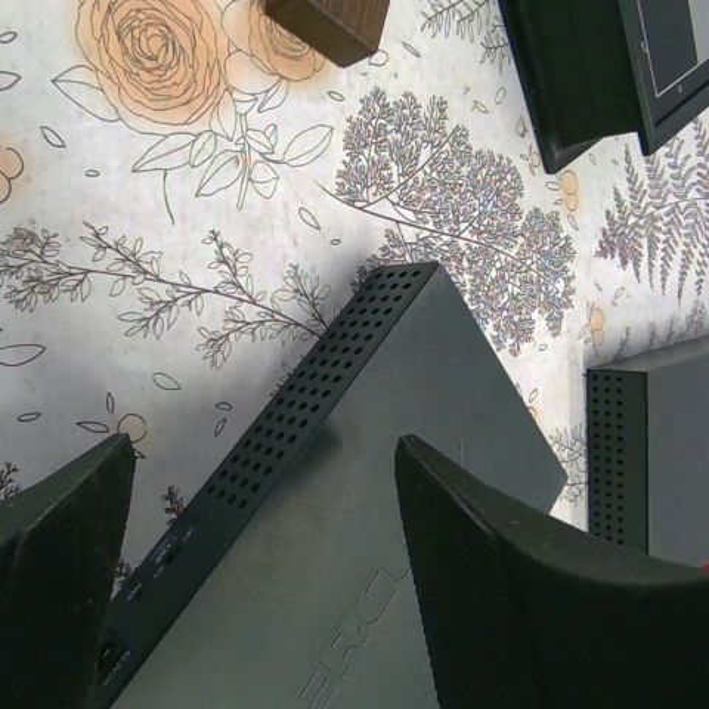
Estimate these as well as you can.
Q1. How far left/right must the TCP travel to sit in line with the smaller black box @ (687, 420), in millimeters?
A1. 179 mm to the right.

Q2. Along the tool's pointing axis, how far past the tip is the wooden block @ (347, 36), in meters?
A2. 0.093 m.

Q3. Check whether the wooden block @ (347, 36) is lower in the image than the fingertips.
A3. No.

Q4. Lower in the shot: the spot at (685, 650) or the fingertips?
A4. The spot at (685, 650).

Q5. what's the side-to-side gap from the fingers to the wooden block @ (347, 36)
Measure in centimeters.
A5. 2.1 cm to the right.

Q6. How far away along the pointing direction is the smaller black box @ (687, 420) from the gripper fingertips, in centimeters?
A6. 7.3 cm.

